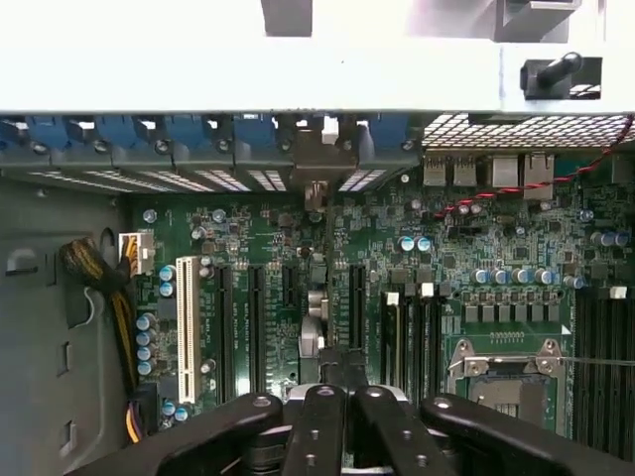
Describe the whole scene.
A green motherboard sits inside an open metal computer case, with expansion slots, memory slots and a processor socket in view. A row of blue clips runs along the top edge of the case, and bundled cables hang at the left. Black gripper parts reach in from the bottom of the picture.

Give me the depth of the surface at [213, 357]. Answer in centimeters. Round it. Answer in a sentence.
The distance between the lens and the surface at [213, 357] is 24 cm.

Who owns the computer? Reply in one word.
Unknown

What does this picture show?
It shows the inside of an open computer case with a green circuit board, seen from above a black robot gripper.

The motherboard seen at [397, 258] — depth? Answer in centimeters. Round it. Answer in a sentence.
Along the camera's viewing axis, the motherboard seen at [397, 258] is 24 cm out.

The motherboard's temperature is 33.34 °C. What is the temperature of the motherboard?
33.34 °C

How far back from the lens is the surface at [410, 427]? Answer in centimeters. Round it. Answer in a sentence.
The camera sees the surface at [410, 427] at a depth of 9 cm.

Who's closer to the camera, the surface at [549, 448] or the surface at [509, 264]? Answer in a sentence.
Between the surface at [549, 448] and the surface at [509, 264], the one that comes first in depth is the surface at [549, 448].

